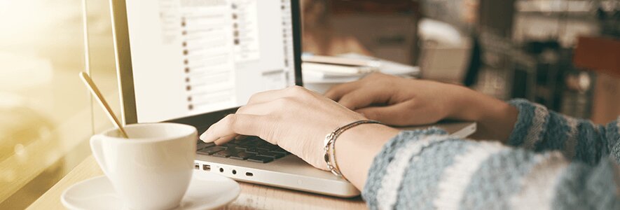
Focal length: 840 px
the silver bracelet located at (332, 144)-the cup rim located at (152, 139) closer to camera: cup rim
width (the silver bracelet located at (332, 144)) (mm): 58
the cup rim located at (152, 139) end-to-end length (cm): 8.9
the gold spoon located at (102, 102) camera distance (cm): 78.2
